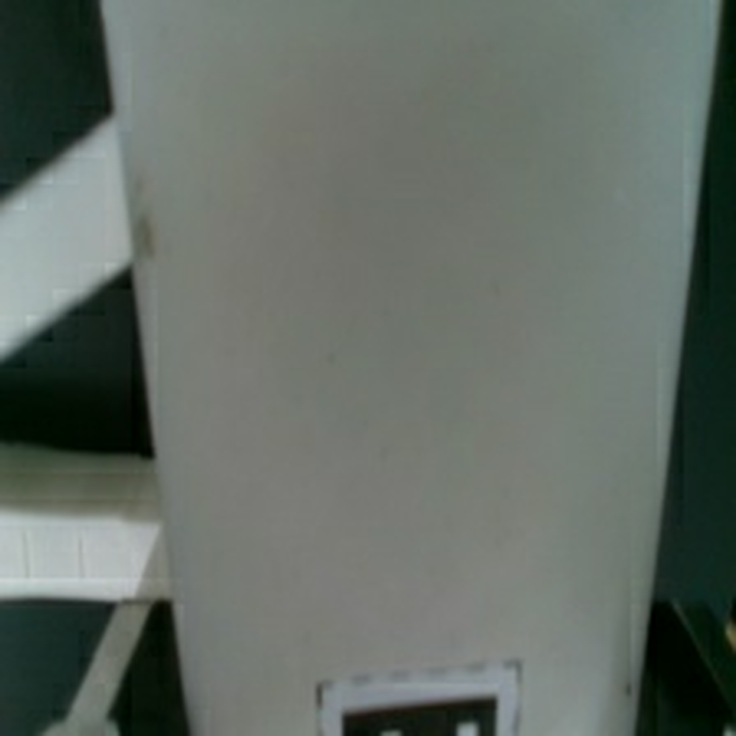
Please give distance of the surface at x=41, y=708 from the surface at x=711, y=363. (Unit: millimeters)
340mm

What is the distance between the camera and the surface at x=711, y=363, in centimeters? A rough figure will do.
Looks like 26cm.

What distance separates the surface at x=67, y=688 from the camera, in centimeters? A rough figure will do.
Close to 25cm.

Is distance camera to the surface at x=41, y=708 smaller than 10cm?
No

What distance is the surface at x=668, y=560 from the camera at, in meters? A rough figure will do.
0.28m from the camera.

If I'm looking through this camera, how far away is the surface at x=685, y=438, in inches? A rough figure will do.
Its depth is about 11in.

